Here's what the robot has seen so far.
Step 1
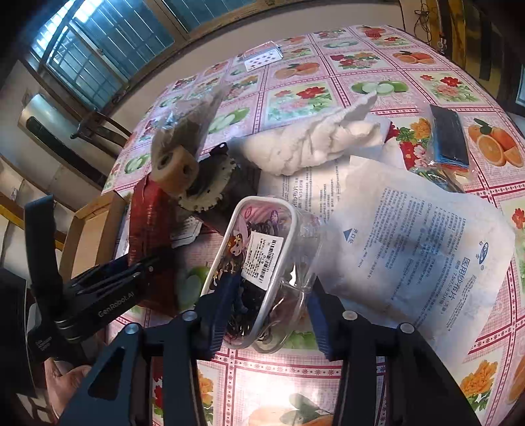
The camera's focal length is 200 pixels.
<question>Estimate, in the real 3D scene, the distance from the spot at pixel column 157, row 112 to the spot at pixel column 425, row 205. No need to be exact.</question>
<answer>About 65 centimeters, straight-line.</answer>
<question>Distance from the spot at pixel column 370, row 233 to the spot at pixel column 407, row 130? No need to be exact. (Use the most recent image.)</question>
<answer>The distance is about 14 centimeters.</answer>
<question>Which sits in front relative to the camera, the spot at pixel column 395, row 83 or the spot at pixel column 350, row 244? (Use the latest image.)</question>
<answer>The nearer one is the spot at pixel column 350, row 244.</answer>
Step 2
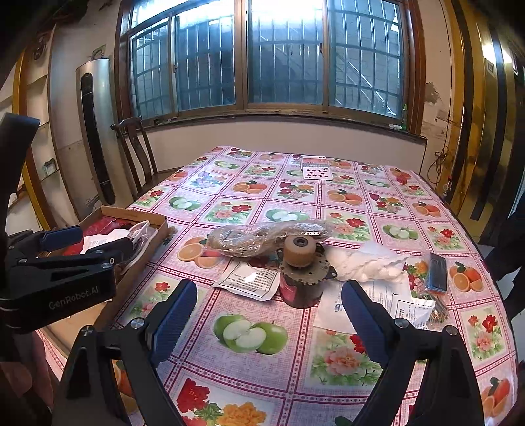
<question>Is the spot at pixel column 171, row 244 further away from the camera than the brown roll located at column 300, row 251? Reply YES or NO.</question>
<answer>YES</answer>
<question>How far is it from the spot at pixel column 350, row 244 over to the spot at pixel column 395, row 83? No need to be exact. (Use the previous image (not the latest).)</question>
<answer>I get 26 centimeters.</answer>
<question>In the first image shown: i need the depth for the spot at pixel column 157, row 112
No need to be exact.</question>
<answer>That's 47 centimeters.</answer>
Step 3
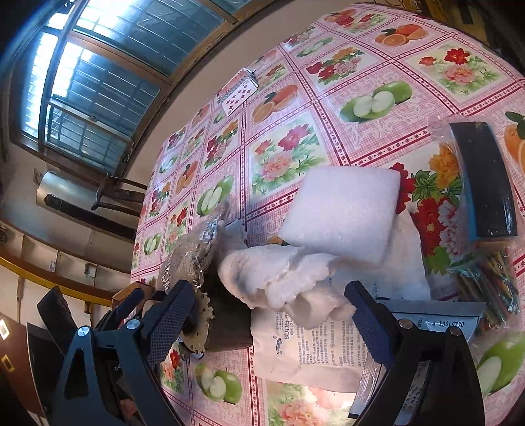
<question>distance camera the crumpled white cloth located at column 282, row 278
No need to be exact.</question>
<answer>The crumpled white cloth located at column 282, row 278 sits about 10 centimeters away.</answer>
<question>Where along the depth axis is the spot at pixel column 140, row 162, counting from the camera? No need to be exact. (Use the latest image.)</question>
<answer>Looks like 149 centimeters.</answer>
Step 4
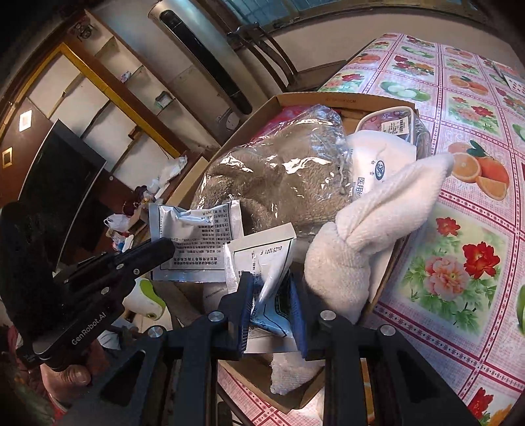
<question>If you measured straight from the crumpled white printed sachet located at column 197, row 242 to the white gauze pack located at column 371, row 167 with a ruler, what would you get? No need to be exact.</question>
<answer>About 14 centimeters, straight-line.</answer>
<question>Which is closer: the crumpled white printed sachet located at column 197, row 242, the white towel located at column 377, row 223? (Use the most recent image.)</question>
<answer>The white towel, it seems.</answer>
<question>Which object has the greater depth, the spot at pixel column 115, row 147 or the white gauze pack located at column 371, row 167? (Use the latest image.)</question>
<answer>The spot at pixel column 115, row 147 is further away.</answer>
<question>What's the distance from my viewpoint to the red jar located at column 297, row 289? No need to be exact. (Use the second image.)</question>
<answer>Somewhere near 22 centimeters.</answer>
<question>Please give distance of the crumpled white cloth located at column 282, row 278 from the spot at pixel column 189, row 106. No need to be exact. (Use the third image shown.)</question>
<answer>I'd say 145 centimeters.</answer>
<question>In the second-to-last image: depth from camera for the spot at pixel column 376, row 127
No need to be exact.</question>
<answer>It's about 15 centimeters away.</answer>
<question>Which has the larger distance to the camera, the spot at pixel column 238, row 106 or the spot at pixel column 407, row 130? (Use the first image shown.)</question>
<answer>That would be the spot at pixel column 238, row 106.</answer>
